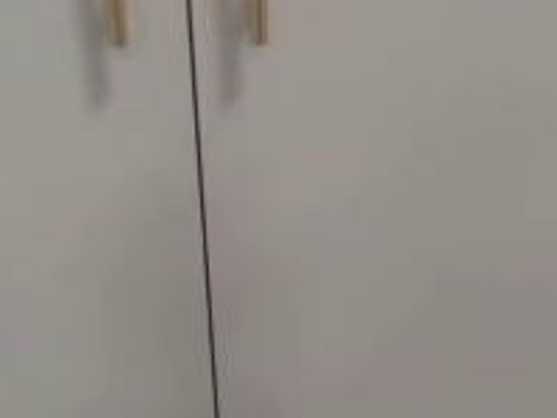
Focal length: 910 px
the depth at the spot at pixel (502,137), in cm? about 60.0cm
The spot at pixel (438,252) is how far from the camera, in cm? about 64.1cm
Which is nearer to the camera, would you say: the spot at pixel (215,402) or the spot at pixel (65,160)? the spot at pixel (65,160)
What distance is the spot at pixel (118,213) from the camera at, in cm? about 61.7cm
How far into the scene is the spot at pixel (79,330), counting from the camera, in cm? about 66.1cm
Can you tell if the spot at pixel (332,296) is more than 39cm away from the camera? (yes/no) yes
